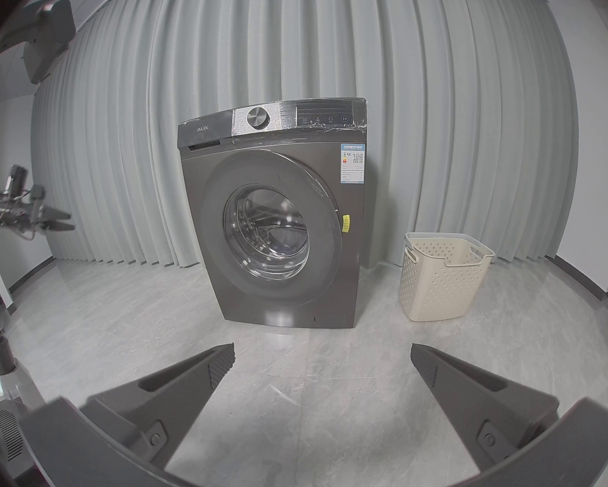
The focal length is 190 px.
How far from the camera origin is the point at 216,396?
0.508 metres

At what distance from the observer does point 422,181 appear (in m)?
0.979

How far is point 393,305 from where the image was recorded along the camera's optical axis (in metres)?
0.872

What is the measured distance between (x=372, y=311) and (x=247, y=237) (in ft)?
2.159

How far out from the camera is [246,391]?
53.2 cm

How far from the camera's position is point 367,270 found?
1182mm

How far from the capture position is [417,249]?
67.2 centimetres

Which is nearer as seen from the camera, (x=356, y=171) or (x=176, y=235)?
(x=356, y=171)

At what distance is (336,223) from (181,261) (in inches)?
50.20

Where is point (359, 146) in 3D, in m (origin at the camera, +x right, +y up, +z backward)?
(0.147, 0.265, -0.474)

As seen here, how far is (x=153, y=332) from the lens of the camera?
75.6cm

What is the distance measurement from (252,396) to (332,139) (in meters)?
0.825

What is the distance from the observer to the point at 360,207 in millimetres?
543

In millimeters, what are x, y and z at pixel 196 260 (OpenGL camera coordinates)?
(-841, -124, -1380)

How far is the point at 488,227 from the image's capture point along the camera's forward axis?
3.289 ft

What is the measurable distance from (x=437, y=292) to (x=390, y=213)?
1.913 ft

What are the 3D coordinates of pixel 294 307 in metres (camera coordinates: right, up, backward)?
(-0.039, -0.250, -0.730)

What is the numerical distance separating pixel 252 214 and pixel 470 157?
1.259 meters

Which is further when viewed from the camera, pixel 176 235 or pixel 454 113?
pixel 176 235

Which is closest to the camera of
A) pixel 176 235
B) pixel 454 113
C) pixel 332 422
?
pixel 332 422

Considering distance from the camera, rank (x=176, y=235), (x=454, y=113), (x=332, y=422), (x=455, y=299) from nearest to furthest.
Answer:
(x=332, y=422), (x=455, y=299), (x=454, y=113), (x=176, y=235)

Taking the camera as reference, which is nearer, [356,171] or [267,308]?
[356,171]

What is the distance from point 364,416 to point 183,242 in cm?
146.6
